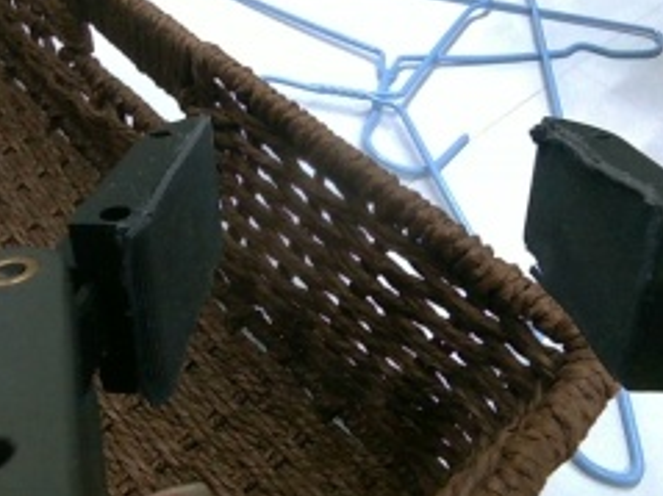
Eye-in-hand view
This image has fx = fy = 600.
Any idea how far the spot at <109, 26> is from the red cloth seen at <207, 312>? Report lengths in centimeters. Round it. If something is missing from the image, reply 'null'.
null
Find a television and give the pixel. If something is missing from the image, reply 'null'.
null
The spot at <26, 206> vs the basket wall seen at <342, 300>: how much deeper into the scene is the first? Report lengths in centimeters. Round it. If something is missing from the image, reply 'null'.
Something like 8 cm.
